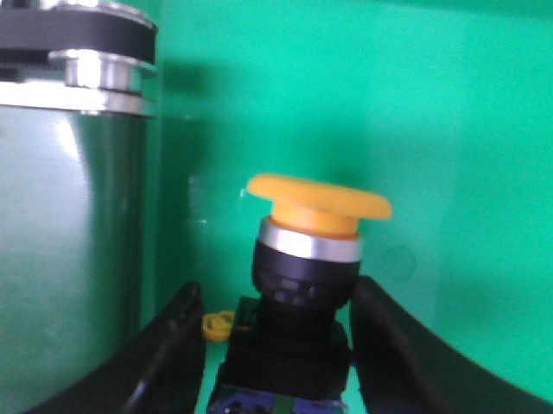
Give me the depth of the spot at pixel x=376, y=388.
6.7cm.

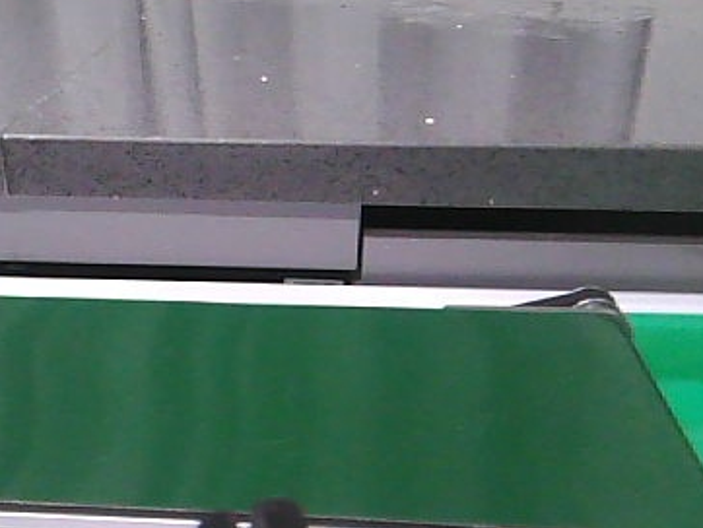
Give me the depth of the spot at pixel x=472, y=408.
35.5cm.

